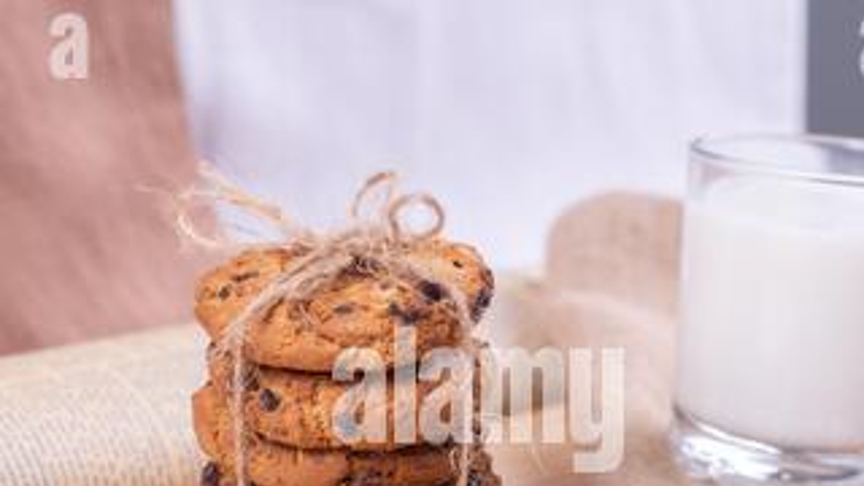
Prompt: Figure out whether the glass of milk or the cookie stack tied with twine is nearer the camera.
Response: The cookie stack tied with twine.

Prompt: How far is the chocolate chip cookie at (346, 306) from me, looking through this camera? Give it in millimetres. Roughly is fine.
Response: 503 mm.

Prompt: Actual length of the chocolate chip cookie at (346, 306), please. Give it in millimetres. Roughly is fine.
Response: 66 mm.

